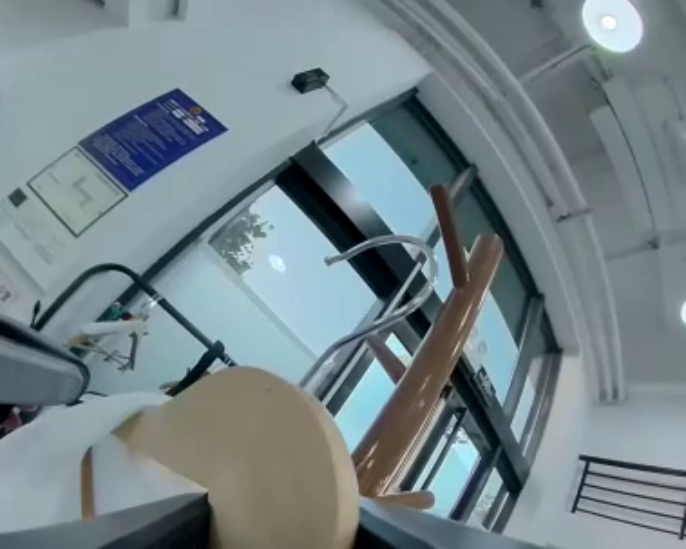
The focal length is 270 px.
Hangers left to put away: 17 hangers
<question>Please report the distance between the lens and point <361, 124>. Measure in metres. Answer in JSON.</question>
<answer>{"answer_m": 2.09}</answer>
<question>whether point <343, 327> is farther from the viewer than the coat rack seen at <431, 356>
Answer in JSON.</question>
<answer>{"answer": true}</answer>
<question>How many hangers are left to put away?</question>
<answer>17 hangers</answer>
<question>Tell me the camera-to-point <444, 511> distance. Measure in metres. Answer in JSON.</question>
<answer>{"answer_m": 1.62}</answer>
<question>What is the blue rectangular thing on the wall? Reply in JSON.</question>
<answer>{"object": "poster"}</answer>
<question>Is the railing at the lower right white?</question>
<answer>No, it's black.</answer>
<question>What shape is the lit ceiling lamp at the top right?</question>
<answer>The lamp is round.</answer>
